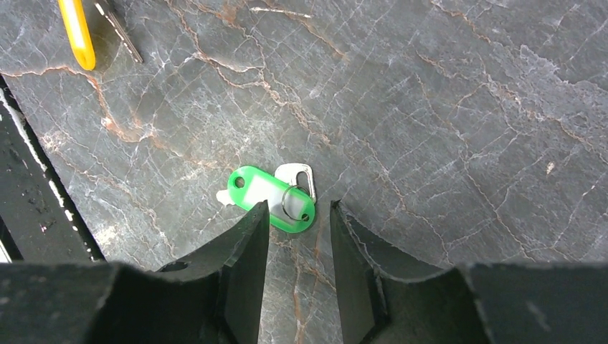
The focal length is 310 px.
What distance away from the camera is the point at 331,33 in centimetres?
16.1

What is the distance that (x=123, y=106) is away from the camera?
175 mm

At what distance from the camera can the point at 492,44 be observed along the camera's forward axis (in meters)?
0.151

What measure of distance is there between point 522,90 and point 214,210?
166 mm

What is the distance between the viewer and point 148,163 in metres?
0.173

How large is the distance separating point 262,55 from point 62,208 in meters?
0.146

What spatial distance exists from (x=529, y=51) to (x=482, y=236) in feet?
0.304

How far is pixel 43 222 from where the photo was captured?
0.180m

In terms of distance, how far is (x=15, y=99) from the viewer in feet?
0.604

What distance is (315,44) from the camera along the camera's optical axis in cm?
16.2

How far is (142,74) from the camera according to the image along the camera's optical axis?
0.174m

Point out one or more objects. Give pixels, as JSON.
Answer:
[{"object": "green key", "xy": [269, 197]}]

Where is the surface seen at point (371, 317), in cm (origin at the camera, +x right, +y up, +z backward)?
(1.3, -2.8, -6.0)

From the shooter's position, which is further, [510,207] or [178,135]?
[178,135]

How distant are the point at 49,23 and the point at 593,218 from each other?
0.310m

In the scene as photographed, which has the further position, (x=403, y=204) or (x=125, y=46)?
(x=125, y=46)

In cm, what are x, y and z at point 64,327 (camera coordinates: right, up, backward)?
(-2.3, -1.5, -3.0)
